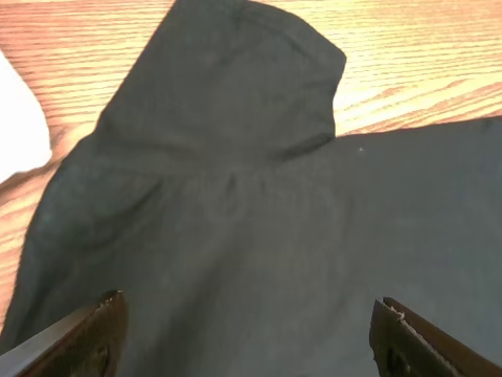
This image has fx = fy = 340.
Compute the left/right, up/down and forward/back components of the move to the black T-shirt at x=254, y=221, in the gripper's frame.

right by 0.2 centimeters, then down by 6.4 centimeters, then forward by 15.1 centimeters

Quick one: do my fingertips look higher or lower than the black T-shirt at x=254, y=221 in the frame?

lower

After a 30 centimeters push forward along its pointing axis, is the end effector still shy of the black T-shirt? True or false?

false

